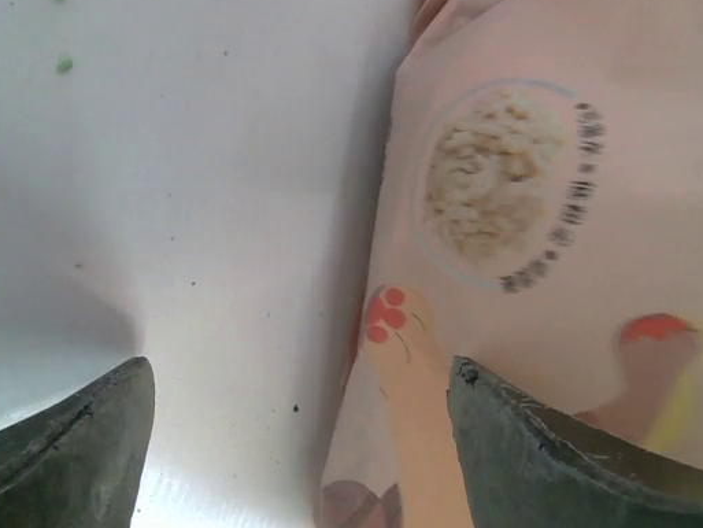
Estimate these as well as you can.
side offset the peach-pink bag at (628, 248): right: 66 mm
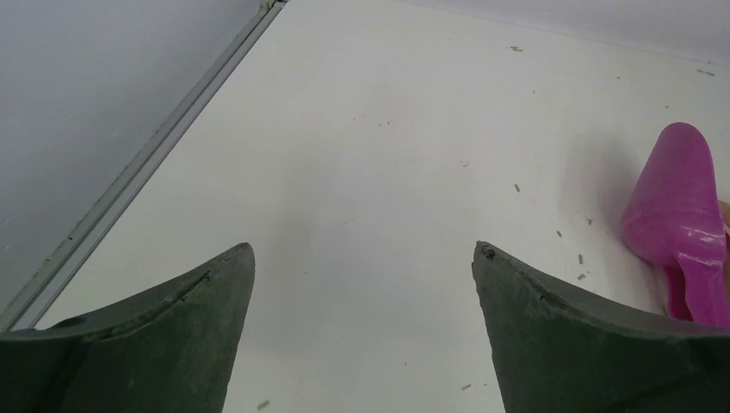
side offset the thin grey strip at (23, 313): left: 211 mm
